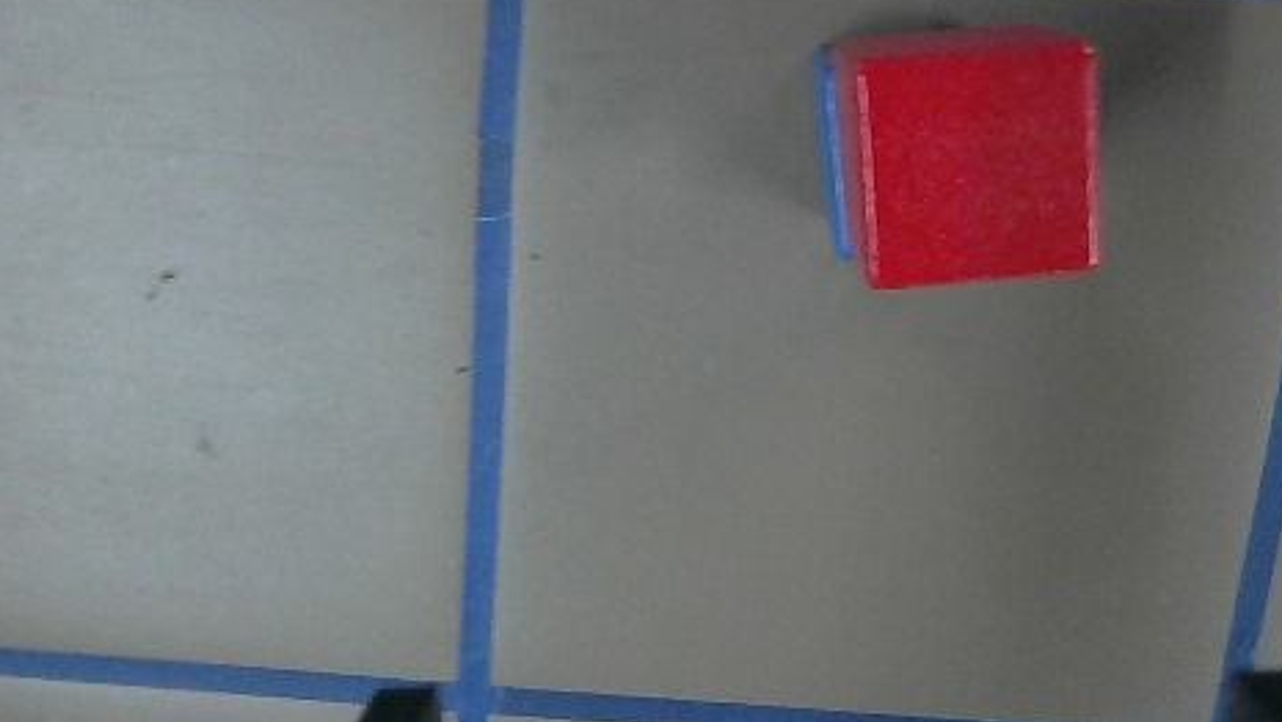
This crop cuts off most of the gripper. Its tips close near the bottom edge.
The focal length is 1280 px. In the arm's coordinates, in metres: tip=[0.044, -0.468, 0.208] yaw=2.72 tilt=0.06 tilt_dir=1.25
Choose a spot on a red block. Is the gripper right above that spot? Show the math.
Red block: at (966, 136)
Spot straight below the gripper: (768, 319)
Gap right in the picture ≈ 0.043 m
Gap up in the picture ≈ 0.059 m
Picture right, in the arm's axes = (cos(yaw), sin(yaw)) = (cos(2.72), sin(2.72)) = (-0.912, 0.409)
Picture up, in the arm's axes = (-sin(yaw), cos(yaw)) = (-0.409, -0.912)
Move = gap right * picture right + gap up * picture up = 0.043 * (-0.912, 0.409) + 0.059 * (-0.409, -0.912) = (-0.063, -0.036) m
New position = tip + move = (0.044, -0.468) + (-0.063, -0.036) = (-0.019, -0.504) m
Distance to move = sqrt((-0.063)^2 + (-0.036)^2) = 0.073 m
Lined up (within 0.02 m)? 0.073 >= 0.02, so no
